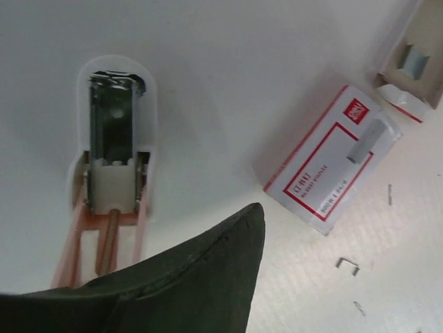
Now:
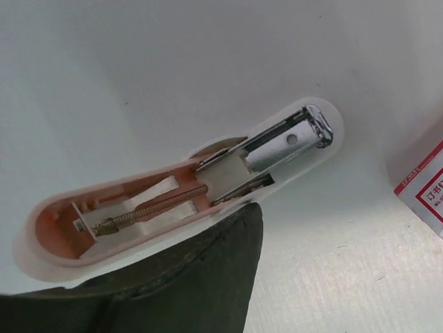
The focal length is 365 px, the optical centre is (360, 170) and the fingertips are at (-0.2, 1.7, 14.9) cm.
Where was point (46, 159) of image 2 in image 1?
out of view
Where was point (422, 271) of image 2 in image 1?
[300, 262]
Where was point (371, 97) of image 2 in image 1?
[229, 100]
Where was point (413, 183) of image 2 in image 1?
[280, 179]
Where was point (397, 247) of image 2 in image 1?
[272, 241]
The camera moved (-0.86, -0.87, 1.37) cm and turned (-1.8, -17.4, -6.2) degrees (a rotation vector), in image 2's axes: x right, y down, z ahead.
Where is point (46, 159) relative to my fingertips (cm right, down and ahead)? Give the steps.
In image 1: out of view, so can't triangulate
Estimated depth ≈ 15.4 cm
Right of the camera ≈ -13.4 cm
Down from the camera ≈ -0.5 cm
Offset = (right, down, depth) - fingertips = (-13.4, -0.5, 15.4) - (-0.2, 1.7, 14.9) = (-13.2, -2.2, 0.5) cm
Between the fingers? no
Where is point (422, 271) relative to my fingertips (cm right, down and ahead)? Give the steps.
In image 1: (300, 262)
Lens distortion: small
With the camera's turn undone = (300, 262) rotated by (1.8, 17.4, 6.2) degrees = (403, 248)
Disparity in y = 248 - 271 = -23 px
Pixels from centre = 248 - 170 = 78 px
Depth = (focal length × move down - pixels from centre × move ahead) / disparity = (365 × (-0.87) - 78 × 1.37) / (-23) = (-317.55 - 106.86) / (-23) = -424.41 / (-23) = 18.5 cm
Right of the camera = (x - centre x) × depth / focal length = (422 - 360) × 18.5 / 365 = 3.1 cm
Down from the camera = (y - centre y) × depth / focal length = (271 - 170) × 18.5 / 365 = 5.1 cm
Offset = (right, down, depth) - fingertips = (3.1, 5.1, 18.5) - (-0.2, 1.7, 14.9) = (3.3, 3.4, 3.6) cm
Between the fingers? no
